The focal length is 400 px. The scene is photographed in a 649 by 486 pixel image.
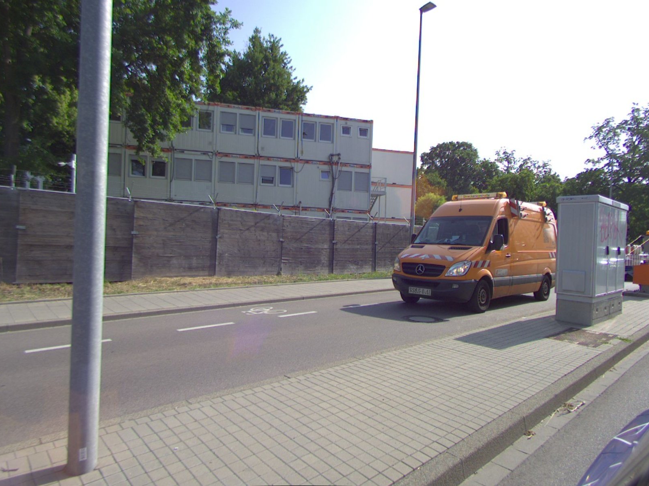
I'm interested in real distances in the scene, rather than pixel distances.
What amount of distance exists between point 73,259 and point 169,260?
2.37 metres

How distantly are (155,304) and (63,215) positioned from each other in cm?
353

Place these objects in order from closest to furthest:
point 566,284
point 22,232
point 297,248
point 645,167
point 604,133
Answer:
point 566,284 → point 22,232 → point 297,248 → point 645,167 → point 604,133

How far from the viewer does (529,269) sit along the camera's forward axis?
33.8 ft

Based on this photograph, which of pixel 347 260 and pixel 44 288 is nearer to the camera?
pixel 44 288

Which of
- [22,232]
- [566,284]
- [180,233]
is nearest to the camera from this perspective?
[566,284]

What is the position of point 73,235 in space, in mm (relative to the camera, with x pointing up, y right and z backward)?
(185, -5991, -9299)

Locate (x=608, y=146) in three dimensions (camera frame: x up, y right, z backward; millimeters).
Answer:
(14350, 43750, -64545)

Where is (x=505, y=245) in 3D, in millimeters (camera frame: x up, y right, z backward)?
(-42, 3930, -9017)

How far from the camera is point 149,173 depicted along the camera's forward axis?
89.9 ft

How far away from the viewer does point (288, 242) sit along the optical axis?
13.9m

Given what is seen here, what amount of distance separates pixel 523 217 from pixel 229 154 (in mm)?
17242

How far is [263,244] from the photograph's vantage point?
13.2m

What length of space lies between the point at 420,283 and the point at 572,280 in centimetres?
279

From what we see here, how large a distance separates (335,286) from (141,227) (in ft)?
18.4

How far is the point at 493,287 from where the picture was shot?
9.04m

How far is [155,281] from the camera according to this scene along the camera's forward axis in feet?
33.9

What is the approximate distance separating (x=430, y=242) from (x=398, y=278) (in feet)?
3.61

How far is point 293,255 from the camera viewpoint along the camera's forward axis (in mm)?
14013

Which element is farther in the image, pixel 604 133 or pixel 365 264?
pixel 604 133

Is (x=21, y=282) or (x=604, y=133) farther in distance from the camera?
(x=604, y=133)

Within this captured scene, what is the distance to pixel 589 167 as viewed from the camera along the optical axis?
183 feet

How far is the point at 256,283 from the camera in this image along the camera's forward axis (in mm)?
11431
